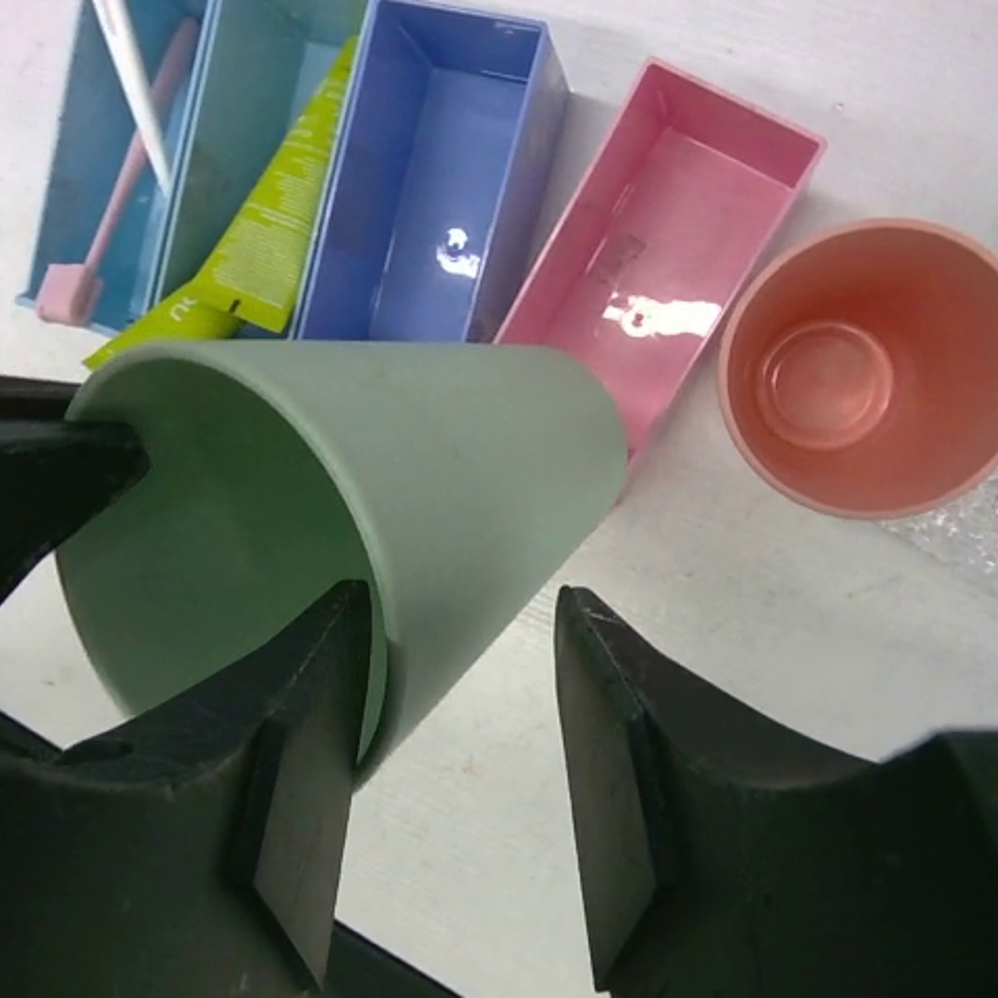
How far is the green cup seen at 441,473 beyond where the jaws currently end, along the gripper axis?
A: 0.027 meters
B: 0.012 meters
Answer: B
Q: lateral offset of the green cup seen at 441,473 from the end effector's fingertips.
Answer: Left 0.003 meters
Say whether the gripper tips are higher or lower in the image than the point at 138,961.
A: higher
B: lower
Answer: A
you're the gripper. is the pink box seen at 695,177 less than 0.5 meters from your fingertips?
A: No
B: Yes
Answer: B
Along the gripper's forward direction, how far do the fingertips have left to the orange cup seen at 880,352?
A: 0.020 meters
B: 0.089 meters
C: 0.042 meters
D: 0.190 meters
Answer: D
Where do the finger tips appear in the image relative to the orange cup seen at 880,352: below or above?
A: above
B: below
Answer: B
